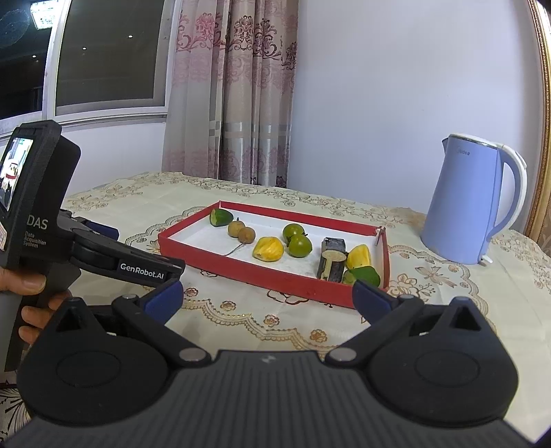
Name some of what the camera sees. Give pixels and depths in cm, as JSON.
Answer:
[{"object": "pale blue kettle", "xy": [471, 200], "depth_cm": 35.1}]

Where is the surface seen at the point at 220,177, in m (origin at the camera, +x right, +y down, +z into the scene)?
(-0.210, -0.183, 1.117)

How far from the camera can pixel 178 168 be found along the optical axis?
3.378ft

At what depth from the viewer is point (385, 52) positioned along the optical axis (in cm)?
92.2

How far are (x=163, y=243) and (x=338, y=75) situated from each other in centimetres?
121.2

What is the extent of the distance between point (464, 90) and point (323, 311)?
105.7cm

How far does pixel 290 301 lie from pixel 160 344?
9.67 inches

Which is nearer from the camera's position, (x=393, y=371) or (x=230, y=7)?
(x=393, y=371)

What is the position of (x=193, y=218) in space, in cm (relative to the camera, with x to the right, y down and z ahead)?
(-12.9, 0.0, 43.1)

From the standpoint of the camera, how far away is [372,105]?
3.490ft

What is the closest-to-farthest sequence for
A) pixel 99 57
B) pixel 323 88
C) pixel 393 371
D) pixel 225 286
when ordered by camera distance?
pixel 393 371 → pixel 225 286 → pixel 99 57 → pixel 323 88

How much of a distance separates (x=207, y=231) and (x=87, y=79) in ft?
3.18

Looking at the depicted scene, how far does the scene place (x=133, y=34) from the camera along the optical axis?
0.83 m

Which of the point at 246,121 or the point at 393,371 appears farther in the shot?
the point at 246,121

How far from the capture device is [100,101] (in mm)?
858

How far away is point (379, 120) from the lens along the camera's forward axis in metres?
1.06

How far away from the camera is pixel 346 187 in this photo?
1.27 meters

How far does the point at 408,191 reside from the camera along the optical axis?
1057mm
